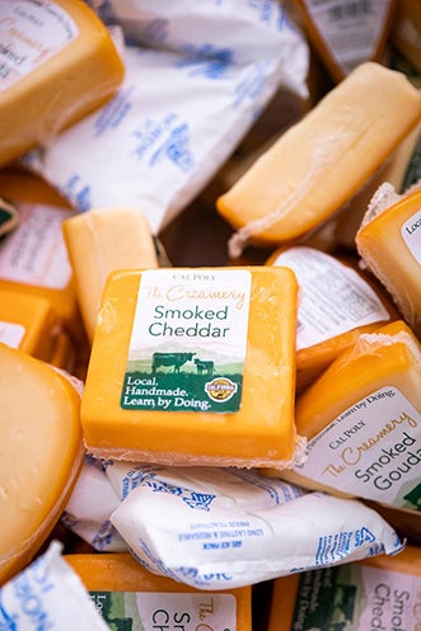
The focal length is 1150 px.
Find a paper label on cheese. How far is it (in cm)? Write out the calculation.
Pixel: (188, 342)
Edge pixels: (165, 409), (211, 271)
Apparent size = √((211 - 165)² + (409 - 271)²) = 145 px
True size ≈ 6.1 cm
Depth = focal length × true size / apparent size = 1150 × 6.1 / 145 = 48.4 cm
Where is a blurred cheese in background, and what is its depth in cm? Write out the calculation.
Pixel: (330, 307)
Edge pixels: (326, 253), (332, 361)
Apparent size = √((332 - 326)² + (361 - 253)²) = 108 px
True size ≈ 4.9 cm
Depth = focal length × true size / apparent size = 1150 × 4.9 / 108 = 52.2 cm
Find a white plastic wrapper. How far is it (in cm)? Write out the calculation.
Pixel: (239, 524)
Edge pixels: (112, 514), (402, 545)
Apparent size = √((402 - 112)² + (545 - 514)²) = 292 px
True size ≈ 12.0 cm
Depth = focal length × true size / apparent size = 1150 × 12.0 / 292 = 47.3 cm
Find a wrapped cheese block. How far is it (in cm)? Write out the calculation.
Pixel: (193, 368)
Edge pixels: (82, 409), (293, 330)
Apparent size = √((293 - 82)² + (409 - 330)²) = 225 px
True size ≈ 9.3 cm
Depth = focal length × true size / apparent size = 1150 × 9.3 / 225 = 47.5 cm
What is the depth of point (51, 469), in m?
0.49
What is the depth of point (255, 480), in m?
0.52
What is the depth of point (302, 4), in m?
0.62
